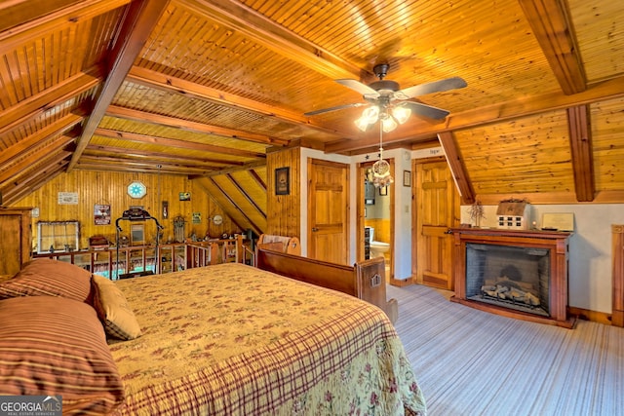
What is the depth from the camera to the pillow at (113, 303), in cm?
141.1
